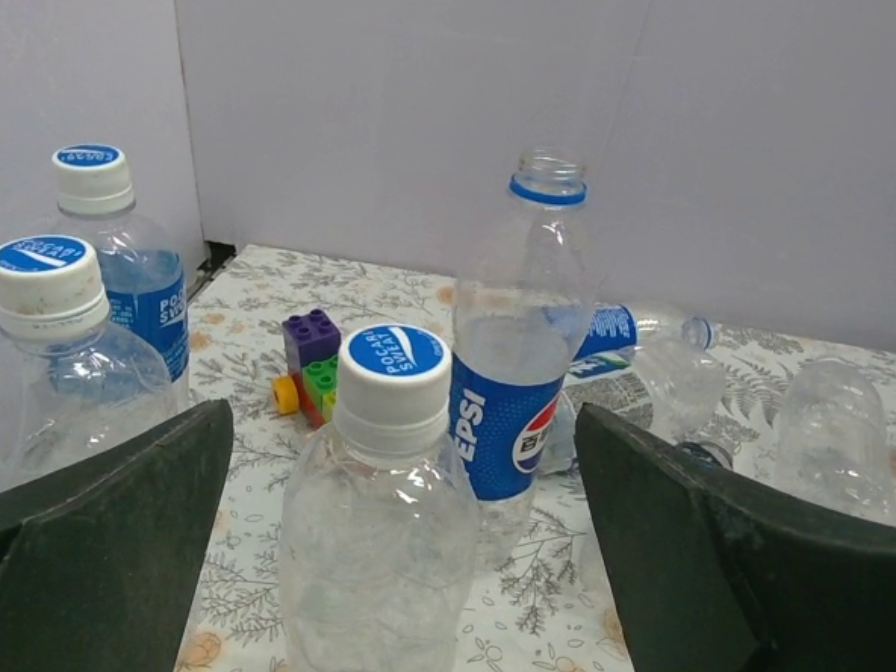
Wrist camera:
Suppose the image is rotated 180 degrees. Which of the bottle at [380, 518] or the blue-and-white cap at [47, 283] would end up nearer the bottom edge?
a: the bottle b: the blue-and-white cap
b
If x were measured rightward from the left edge, which of the blue-and-white cap at [47, 283] and the image centre would have the higher x, the centre or the object?
a: the object b: the centre
b
Is the horizontal gap from the blue-and-white cap at [47, 283] to the right edge bigger than half the image width?
a: yes b: no
a
